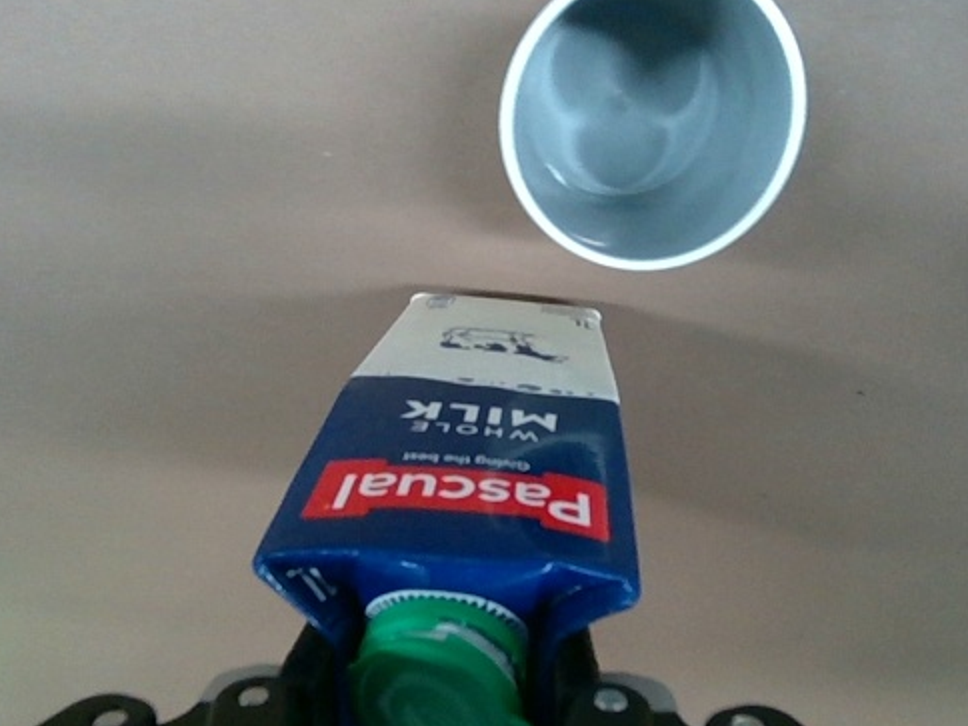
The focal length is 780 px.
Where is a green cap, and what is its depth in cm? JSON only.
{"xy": [439, 667], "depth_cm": 12.2}
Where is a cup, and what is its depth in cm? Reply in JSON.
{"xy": [651, 111], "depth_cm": 29.5}
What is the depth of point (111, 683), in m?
0.43
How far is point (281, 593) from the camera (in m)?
0.13
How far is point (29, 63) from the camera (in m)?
0.31
